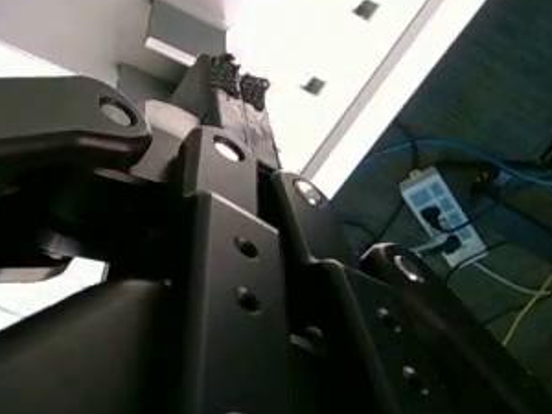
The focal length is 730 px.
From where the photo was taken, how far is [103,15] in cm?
30.1

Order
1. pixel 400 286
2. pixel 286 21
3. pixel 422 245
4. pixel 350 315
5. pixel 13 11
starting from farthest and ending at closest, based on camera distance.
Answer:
pixel 422 245
pixel 286 21
pixel 13 11
pixel 400 286
pixel 350 315

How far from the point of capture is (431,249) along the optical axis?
1469mm

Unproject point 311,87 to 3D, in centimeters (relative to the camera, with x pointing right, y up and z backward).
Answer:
(1.5, 5.4, -33.8)

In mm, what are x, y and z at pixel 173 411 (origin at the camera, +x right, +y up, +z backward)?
(-10, -20, -71)

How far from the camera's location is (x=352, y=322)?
101 millimetres

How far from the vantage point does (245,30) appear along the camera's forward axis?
31.1cm

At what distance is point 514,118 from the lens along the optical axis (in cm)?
132.0

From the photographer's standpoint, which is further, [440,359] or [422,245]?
[422,245]

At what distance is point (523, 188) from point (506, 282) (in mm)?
237

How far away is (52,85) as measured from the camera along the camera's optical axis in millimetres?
114

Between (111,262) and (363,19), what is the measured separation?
0.23 metres

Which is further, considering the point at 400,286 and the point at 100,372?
the point at 400,286

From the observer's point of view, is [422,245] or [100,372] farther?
[422,245]

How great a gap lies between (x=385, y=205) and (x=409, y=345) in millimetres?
1331

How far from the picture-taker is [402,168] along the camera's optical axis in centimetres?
137.5

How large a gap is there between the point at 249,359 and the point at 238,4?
24.4cm

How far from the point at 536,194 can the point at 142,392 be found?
1.40m

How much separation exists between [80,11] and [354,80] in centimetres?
12.4

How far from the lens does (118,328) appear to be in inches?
3.31

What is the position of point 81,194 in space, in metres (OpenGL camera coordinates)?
(-0.031, 0.002, -0.113)

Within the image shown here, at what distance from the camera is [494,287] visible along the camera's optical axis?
1542 mm

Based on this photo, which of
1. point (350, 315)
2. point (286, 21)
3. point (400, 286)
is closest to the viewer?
point (350, 315)
